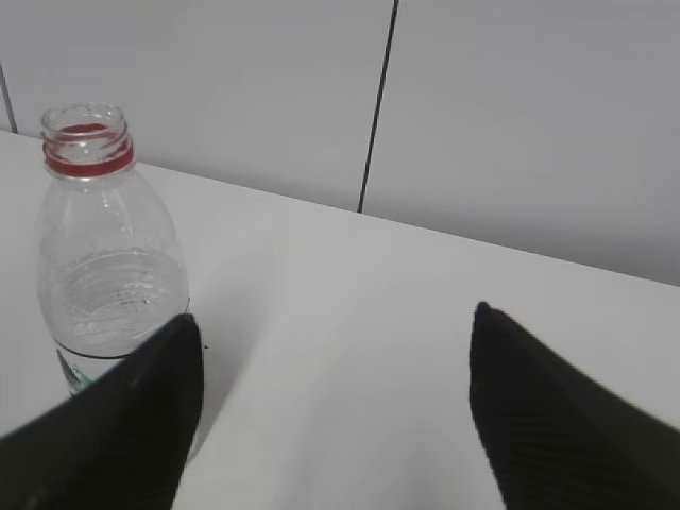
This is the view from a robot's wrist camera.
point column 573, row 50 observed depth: 17.6 in.
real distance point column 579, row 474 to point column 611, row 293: 18.4 in.
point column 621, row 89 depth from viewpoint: 18.1 in.
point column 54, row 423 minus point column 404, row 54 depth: -15.8 in.
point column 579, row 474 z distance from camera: 2.9 in.
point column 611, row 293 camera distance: 19.2 in.
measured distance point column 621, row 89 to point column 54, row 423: 19.7 in.
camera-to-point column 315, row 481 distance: 12.6 in.
